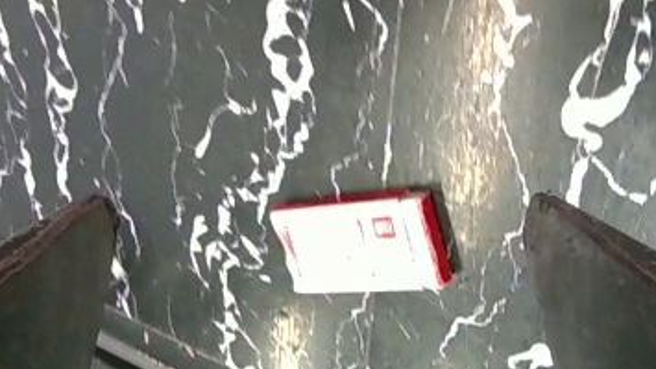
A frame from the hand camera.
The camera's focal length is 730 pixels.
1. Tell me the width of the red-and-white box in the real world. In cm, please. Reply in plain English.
That'd be about 4.1 cm.
